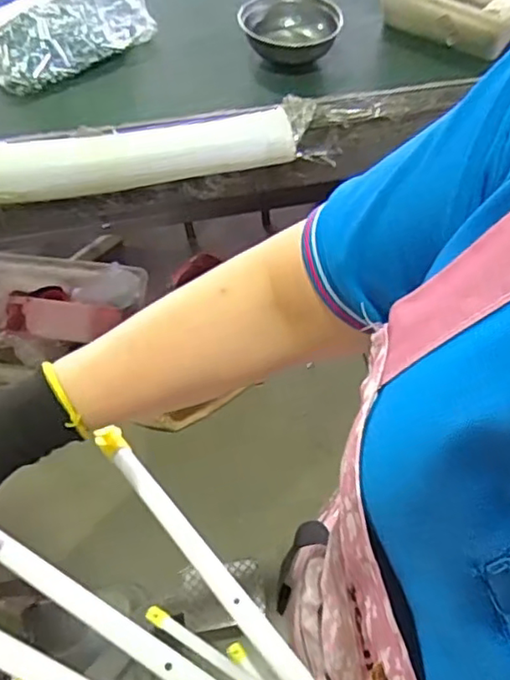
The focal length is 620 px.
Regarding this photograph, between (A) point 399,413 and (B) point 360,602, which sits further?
(B) point 360,602

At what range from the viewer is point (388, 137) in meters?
0.951

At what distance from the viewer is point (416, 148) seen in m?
0.305

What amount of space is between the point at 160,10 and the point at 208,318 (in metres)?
0.936

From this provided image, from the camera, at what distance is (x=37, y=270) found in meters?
1.937

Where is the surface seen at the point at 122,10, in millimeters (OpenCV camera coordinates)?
(-209, -527, 1088)

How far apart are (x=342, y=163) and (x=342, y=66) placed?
0.196m

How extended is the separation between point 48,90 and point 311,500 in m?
1.121

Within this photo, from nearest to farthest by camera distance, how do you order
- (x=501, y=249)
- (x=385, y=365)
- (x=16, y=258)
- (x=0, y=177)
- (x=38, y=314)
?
(x=501, y=249) → (x=385, y=365) → (x=0, y=177) → (x=38, y=314) → (x=16, y=258)

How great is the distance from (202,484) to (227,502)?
8.0 cm

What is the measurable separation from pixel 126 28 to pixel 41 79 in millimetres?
195

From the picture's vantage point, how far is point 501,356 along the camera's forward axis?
0.699 feet

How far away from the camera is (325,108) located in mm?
924

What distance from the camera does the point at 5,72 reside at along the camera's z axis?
3.243ft

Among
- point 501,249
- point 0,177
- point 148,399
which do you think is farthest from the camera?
point 0,177

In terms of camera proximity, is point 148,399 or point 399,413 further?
point 148,399

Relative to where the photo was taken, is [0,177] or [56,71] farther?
[56,71]

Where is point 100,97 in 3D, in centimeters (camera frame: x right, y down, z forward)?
(-24.0, -37.7, 105.0)

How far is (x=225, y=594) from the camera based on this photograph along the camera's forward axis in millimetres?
411

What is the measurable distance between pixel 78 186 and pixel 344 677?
0.749 metres

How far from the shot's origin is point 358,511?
0.806 ft

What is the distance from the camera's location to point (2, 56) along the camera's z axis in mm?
988

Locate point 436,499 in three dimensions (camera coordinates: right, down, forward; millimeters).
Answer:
(64, 56, 207)
